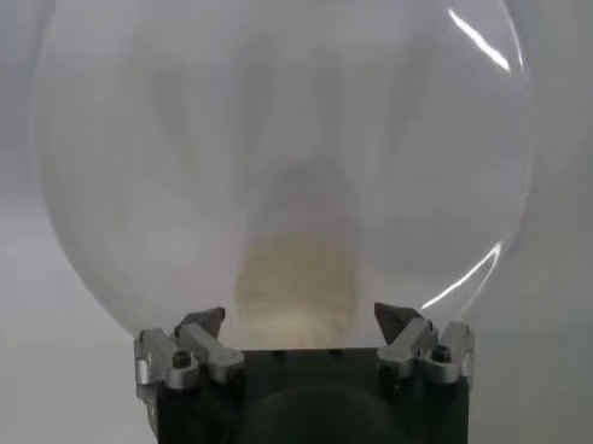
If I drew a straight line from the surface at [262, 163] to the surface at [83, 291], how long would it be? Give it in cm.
approximately 14.8 centimetres
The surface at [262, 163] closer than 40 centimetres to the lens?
yep
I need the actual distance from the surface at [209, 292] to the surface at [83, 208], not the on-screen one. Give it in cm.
approximately 9.5 centimetres
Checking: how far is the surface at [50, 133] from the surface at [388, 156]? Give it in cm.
approximately 21.6 centimetres
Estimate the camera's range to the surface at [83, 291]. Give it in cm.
approximately 26.3 centimetres
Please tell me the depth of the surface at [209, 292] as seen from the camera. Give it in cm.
approximately 26.9 centimetres
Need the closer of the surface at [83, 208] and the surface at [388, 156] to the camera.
the surface at [83, 208]
